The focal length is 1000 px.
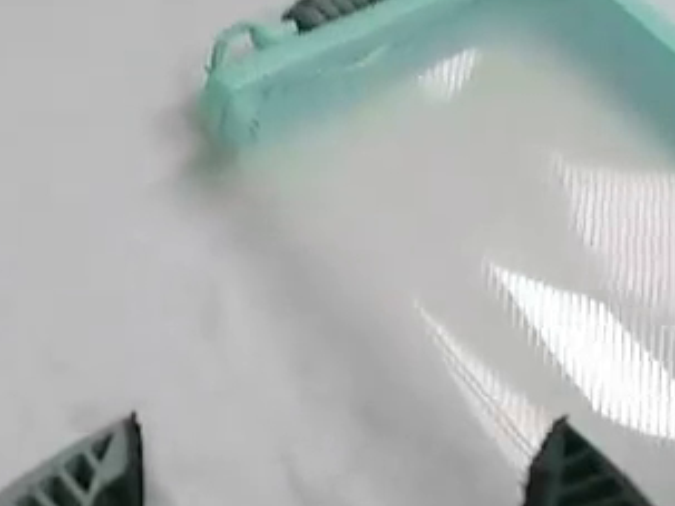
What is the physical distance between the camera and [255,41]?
293mm

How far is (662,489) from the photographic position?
23.7 centimetres

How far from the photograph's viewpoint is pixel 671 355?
0.254m

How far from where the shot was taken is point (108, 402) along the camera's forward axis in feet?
0.781
